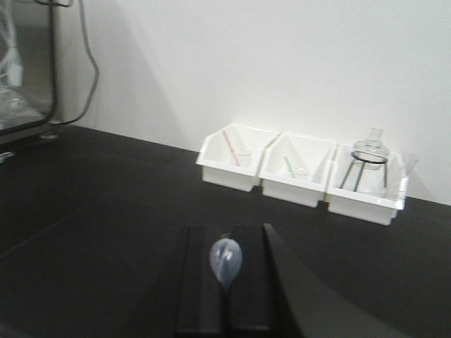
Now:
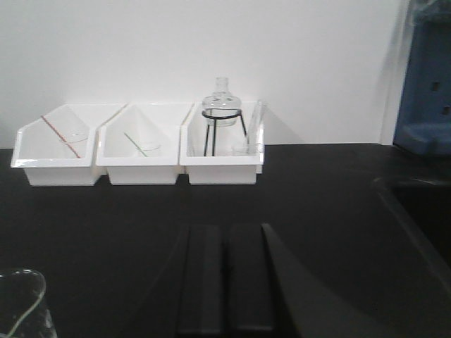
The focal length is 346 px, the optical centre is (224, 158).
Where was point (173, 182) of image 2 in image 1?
[314, 206]
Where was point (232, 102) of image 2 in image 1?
[381, 150]
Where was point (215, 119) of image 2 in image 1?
[363, 161]
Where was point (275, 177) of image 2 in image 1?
[406, 224]
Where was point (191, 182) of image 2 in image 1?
[329, 210]
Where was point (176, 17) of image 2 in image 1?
[343, 72]
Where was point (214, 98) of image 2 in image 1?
[366, 144]
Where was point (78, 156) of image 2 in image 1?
[239, 166]
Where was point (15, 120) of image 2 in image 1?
[191, 128]
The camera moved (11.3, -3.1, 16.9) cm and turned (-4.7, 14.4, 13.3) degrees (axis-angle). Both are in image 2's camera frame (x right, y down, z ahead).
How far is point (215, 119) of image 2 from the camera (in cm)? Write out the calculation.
Match in image 1: (363, 161)
Lens distortion: small
Without the rotation = (363, 161) rotated by (4.7, -14.4, -13.3) degrees = (265, 113)
Shift in x = 265 - 215 = 50 px
Pixels from centre = 265 - 224 = 41 px
Depth = (focal length · move right - pixels from centre · move ahead) / shift = (346 · 11.3 - 41 · 16.9) / 50 = (3909.8 - 692.9) / 50 = 3216.9 / 50 = 64.3 cm
